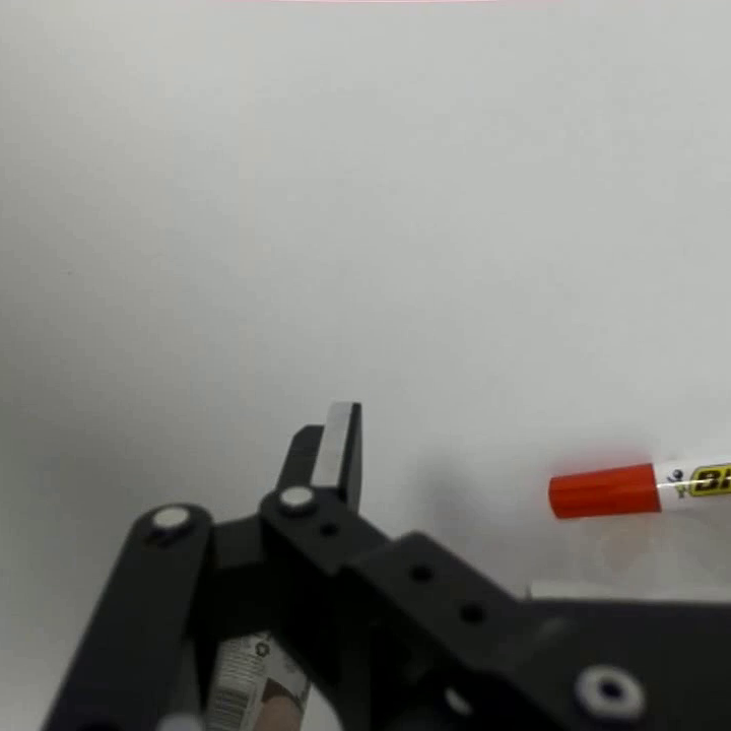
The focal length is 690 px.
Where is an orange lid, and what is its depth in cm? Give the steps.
Pixel: (610, 490)
Edge pixels: (551, 501), (656, 486)
Span in pixels = sqrt((656 - 551)^2 + (501 - 486)^2) = 106 px
Real span ≈ 3.7 cm
Distance = focal length * real span / span in pixels = 690 * 3.7 / 106 = 24.1 cm
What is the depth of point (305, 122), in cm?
20.0
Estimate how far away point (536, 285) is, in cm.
22.0
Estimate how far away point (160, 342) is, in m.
0.255
